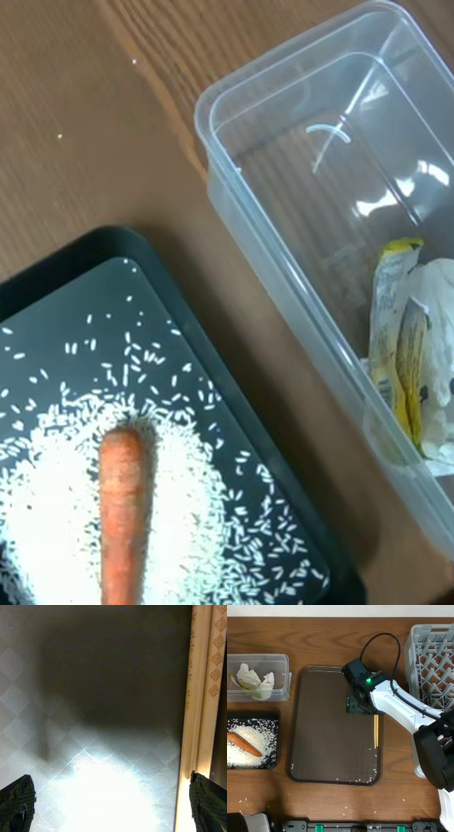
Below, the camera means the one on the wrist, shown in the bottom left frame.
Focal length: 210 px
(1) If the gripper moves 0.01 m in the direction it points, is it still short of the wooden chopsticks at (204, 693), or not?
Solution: Yes
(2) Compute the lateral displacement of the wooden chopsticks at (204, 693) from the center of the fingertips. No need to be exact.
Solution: 2 in to the right
